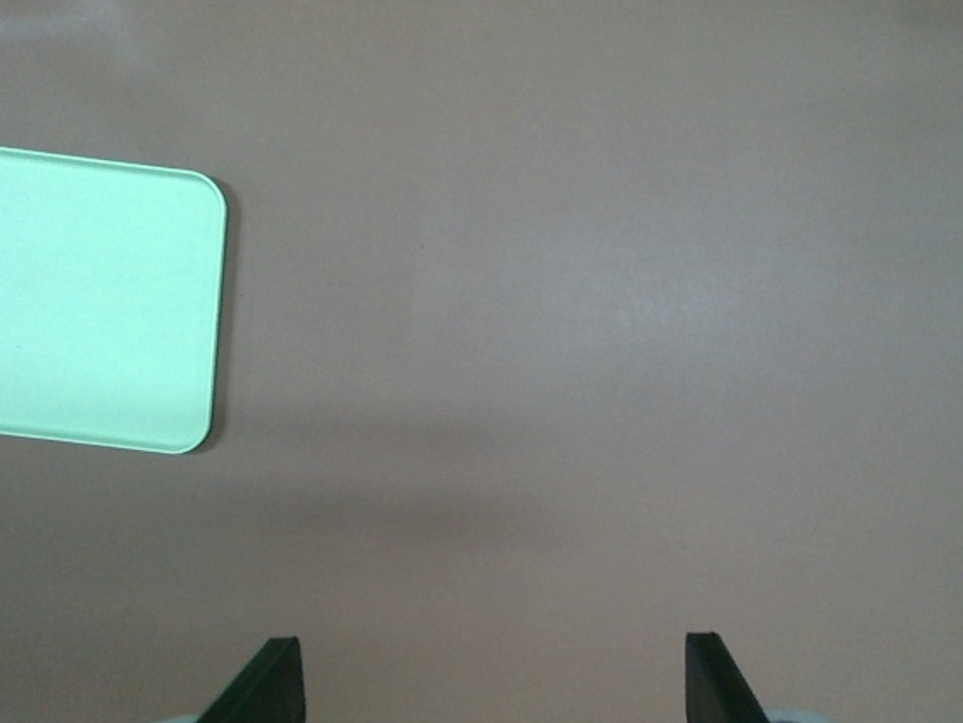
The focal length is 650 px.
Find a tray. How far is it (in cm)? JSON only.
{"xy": [108, 248], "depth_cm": 61.4}
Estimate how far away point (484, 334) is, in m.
0.623
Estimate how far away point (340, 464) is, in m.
0.636
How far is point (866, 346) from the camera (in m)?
0.621
